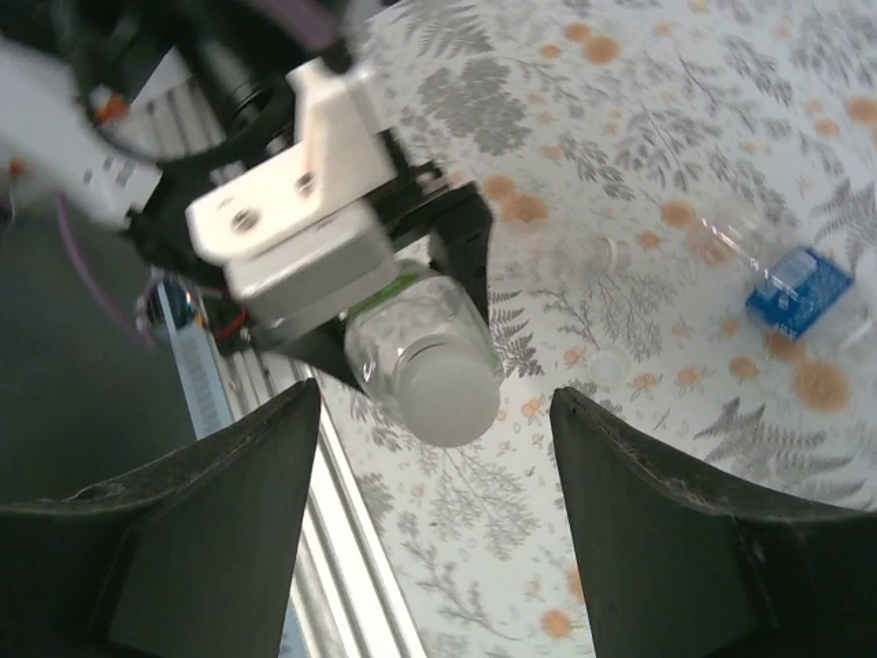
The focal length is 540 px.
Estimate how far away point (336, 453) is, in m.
0.486
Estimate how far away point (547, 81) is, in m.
0.590
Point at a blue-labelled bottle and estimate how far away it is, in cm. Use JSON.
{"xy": [795, 291], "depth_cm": 39.6}
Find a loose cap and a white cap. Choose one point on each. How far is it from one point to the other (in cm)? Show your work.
Loose cap: pixel (607, 365), depth: about 45.3 cm
White cap: pixel (452, 391), depth: about 17.2 cm
Gap across the image: about 13.7 cm
Depth gap = 45.3 - 17.2 = 28.1 cm
Total distance = sqrt(gap across the image^2 + depth gap^2) = sqrt(13.7^2 + 28.1^2) = 31.3 cm
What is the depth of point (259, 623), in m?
0.100
